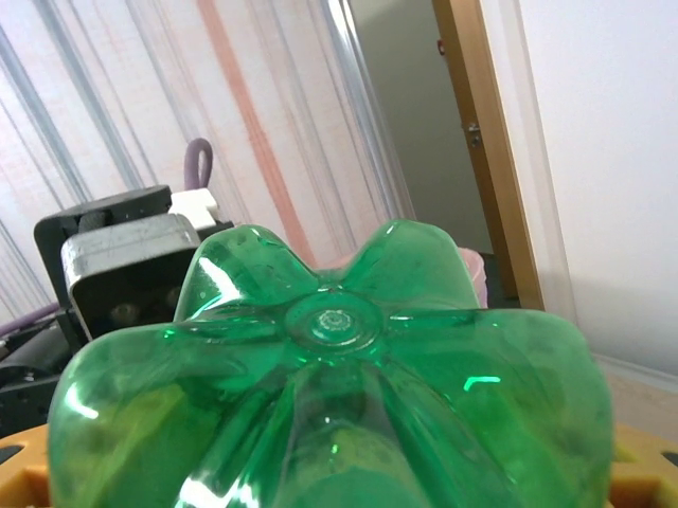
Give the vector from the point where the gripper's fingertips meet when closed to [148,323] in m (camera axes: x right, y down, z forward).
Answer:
(-0.066, -0.009, 0.050)

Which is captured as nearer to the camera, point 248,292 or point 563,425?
point 563,425

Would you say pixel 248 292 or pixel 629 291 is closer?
pixel 248 292

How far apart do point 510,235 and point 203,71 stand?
634mm

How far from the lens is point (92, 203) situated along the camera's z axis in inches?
8.83

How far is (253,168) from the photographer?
0.756 metres

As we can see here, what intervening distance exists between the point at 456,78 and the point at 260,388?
7.228 feet

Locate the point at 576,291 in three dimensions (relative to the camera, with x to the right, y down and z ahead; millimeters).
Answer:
(440, 74, 759)

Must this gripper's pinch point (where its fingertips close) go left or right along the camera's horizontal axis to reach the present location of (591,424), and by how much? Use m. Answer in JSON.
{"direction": "right", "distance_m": 0.037}

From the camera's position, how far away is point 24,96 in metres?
0.574

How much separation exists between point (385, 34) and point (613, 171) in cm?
234.5

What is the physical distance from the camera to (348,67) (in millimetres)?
819

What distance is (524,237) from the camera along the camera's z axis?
790 millimetres

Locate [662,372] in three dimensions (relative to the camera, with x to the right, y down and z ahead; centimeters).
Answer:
(49.2, 18.2, 62.4)

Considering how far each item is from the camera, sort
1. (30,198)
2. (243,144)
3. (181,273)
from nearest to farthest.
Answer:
(181,273) → (30,198) → (243,144)

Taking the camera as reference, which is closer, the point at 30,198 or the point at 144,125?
the point at 30,198

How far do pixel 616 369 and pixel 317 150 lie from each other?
0.636 m

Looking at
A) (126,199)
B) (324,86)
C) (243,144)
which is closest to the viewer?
(126,199)

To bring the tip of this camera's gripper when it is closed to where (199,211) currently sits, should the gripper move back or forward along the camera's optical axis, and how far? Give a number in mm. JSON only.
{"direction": "forward", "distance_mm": 61}

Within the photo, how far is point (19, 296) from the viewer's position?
594mm

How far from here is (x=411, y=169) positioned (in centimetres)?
291.2

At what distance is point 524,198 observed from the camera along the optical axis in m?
0.761

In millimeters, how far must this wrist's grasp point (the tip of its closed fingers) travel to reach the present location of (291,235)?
722

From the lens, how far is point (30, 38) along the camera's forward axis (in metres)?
0.569

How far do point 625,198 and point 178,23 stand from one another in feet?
2.438

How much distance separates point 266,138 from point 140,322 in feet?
2.182

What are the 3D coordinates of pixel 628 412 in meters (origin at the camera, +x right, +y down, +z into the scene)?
(0.407, 0.224, 0.576)
